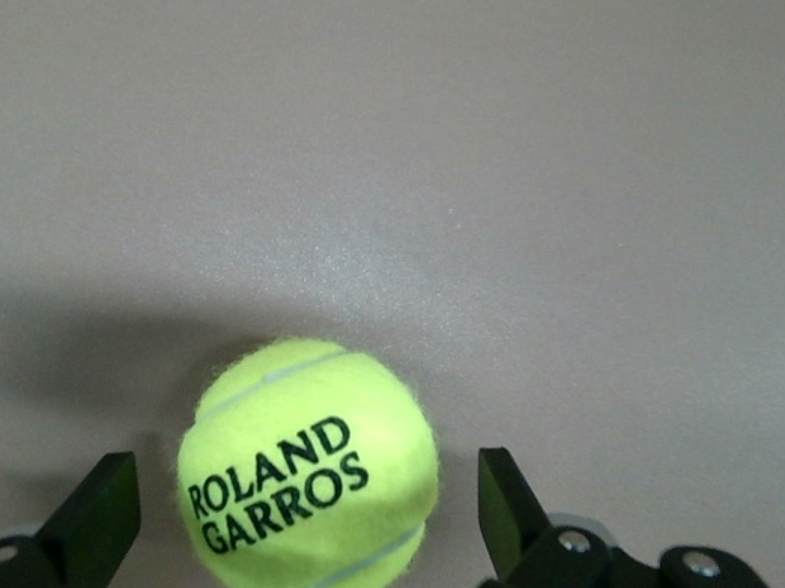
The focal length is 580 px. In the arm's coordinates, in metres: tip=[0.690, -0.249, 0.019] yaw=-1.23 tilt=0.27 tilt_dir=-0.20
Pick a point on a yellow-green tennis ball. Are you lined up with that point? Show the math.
Yellow-green tennis ball: at (309, 454)
Going straight down, the gripper lands at: (309, 477)
Gap right in the picture ≈ -0.003 m
Gap up in the picture ≈ 0.014 m
Picture right, in the arm's axes = (cos(yaw), sin(yaw)) = (cos(-1.23), sin(-1.23)) = (0.334, -0.942)
Picture up, in the arm's axes = (-sin(yaw), cos(yaw)) = (0.942, 0.334)
Move = gap right × picture right + gap up × picture up = -0.003 × (0.334, -0.942) + 0.014 × (0.942, 0.334) = (0.012, 0.008) m
Target = tip + move = (0.690, -0.249) + (0.012, 0.008) = (0.702, -0.241) m
Length of the move = √(0.012² + 0.008²) = 0.014 m
Lined up (within 0.02 m)? 0.014 < 0.02, so yes
